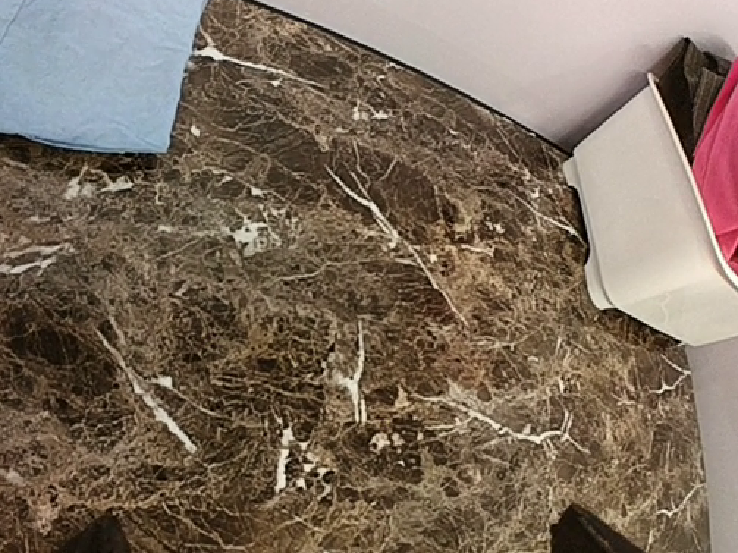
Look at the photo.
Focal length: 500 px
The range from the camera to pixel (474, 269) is 43.8 cm.
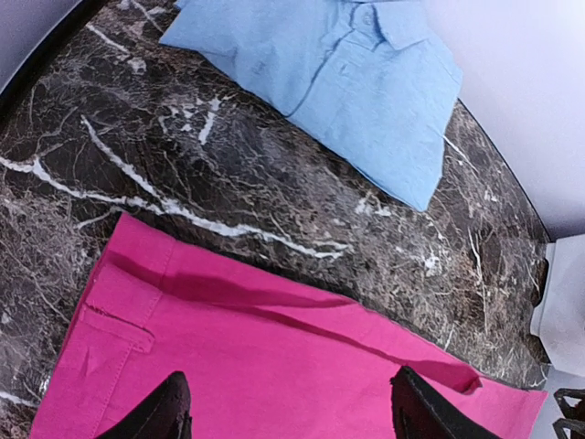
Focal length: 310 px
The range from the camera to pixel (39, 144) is 16.2 cm.
